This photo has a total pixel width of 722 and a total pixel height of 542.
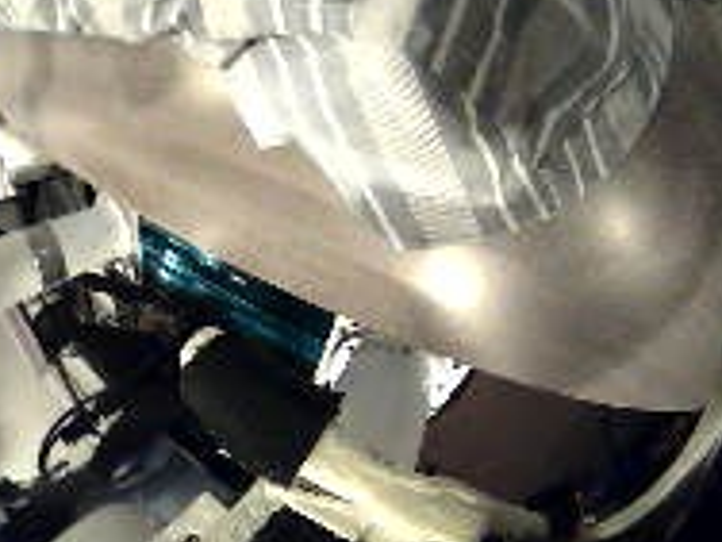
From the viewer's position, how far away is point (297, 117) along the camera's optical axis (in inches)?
4.04

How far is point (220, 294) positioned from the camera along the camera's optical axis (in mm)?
358

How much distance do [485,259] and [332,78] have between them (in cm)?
11.7

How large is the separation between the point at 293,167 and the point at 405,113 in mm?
86

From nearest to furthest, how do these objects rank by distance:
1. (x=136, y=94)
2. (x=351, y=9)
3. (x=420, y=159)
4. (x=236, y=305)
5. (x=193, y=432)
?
(x=351, y=9) → (x=420, y=159) → (x=136, y=94) → (x=193, y=432) → (x=236, y=305)

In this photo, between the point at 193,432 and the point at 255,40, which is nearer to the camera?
the point at 255,40

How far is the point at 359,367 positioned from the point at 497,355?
0.131 metres

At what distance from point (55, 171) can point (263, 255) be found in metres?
1.874

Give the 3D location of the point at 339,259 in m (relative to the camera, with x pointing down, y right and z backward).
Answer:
(-0.007, -0.012, -0.181)

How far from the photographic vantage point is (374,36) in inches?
3.08

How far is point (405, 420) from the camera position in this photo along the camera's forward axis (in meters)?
0.239

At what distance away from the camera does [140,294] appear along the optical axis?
1.357 ft

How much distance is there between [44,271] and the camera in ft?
0.750

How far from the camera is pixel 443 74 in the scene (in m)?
0.081

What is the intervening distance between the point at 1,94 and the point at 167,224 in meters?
0.658

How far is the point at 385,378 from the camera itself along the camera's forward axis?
0.267 meters

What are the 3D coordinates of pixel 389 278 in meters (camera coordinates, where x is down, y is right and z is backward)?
(0.005, 0.017, -0.178)

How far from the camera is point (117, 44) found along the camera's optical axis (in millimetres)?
135

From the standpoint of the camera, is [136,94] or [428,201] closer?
[428,201]

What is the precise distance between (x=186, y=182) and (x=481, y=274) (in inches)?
8.20

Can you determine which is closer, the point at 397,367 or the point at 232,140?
the point at 232,140

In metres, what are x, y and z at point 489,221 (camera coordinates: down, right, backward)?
(-0.018, 0.052, -0.118)

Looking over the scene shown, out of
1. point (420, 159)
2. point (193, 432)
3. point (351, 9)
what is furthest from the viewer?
point (193, 432)
